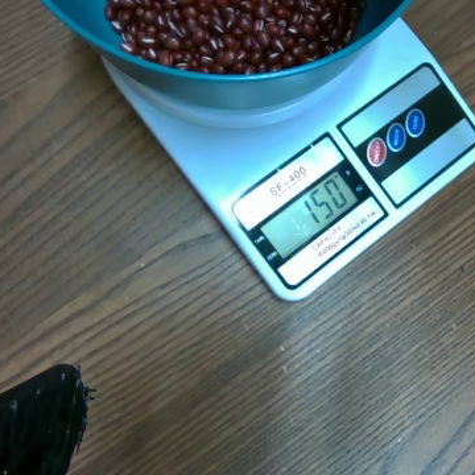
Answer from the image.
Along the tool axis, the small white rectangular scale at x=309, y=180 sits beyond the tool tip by 5.8 inches.
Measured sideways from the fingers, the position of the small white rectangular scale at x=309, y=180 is 0.3 inches to the right.
